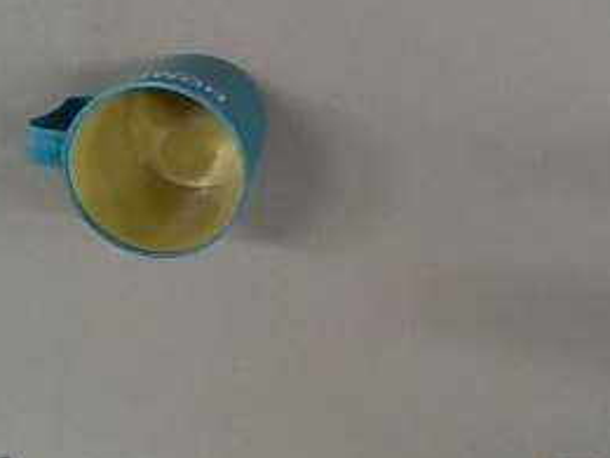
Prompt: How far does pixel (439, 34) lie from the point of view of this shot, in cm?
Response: 46.8cm

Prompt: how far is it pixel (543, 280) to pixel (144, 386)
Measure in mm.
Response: 242mm

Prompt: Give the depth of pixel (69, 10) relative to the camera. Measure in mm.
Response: 481mm

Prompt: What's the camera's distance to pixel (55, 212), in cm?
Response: 52.1cm

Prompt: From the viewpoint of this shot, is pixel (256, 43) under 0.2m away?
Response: no

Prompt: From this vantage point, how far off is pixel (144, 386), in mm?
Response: 553mm

